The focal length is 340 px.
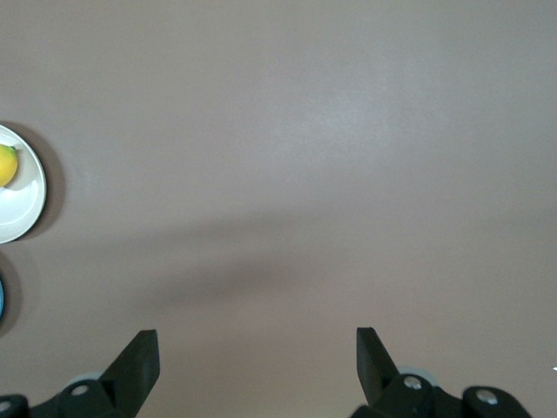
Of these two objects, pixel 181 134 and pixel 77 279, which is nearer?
pixel 181 134

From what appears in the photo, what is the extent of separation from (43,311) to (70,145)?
0.293 meters

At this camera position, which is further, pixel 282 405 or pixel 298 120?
pixel 282 405

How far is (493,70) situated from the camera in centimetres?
51.1

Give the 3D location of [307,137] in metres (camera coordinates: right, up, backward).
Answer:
(0.043, 0.115, -0.532)

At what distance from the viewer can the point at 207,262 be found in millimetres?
562

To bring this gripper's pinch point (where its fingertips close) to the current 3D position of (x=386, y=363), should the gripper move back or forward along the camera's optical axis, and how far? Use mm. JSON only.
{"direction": "back", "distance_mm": 47}

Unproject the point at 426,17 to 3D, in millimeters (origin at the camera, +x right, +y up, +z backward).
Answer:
(221, 291, -504)

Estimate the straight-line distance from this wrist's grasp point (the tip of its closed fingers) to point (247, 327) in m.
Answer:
0.437

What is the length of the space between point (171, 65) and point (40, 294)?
450 millimetres

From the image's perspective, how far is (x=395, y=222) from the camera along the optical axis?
545 millimetres

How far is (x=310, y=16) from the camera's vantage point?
20.03 inches

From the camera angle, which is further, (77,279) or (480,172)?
(77,279)

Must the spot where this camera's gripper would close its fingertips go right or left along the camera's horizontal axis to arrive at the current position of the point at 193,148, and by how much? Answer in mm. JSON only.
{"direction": "left", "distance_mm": 128}

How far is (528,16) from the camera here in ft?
1.640

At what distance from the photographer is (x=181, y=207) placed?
21.74 inches

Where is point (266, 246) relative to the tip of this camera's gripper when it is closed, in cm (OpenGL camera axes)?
(-1.2, 0.1, -39.2)

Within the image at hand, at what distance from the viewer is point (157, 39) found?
0.520 metres

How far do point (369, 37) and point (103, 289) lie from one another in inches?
23.56

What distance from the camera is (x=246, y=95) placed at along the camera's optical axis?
52.6 centimetres

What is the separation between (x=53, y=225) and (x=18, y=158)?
11.9 centimetres

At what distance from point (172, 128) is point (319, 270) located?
13.04 inches

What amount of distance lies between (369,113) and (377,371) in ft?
1.542

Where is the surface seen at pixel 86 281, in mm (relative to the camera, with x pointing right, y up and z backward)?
(-333, -122, -574)

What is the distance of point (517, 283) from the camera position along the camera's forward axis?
553 mm
